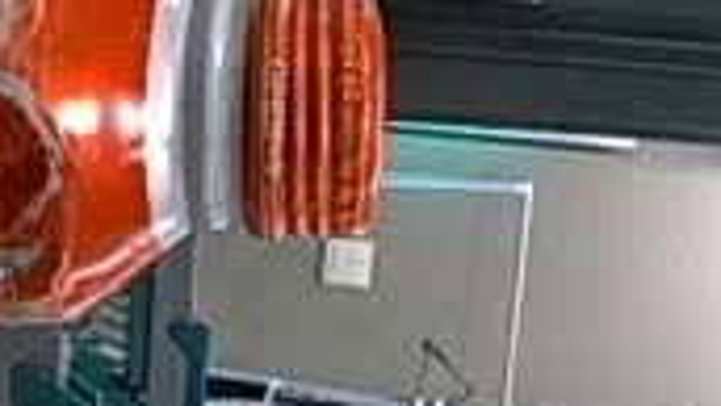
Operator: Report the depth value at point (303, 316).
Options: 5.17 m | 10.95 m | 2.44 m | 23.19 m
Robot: 2.44 m
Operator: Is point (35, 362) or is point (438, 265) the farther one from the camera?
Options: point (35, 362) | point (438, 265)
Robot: point (438, 265)
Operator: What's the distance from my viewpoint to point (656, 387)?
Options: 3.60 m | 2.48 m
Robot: 2.48 m
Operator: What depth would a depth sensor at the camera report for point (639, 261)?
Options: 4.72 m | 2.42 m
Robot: 2.42 m
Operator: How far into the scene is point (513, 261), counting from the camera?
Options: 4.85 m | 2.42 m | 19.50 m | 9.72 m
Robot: 2.42 m
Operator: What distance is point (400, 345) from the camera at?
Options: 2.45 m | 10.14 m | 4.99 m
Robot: 2.45 m
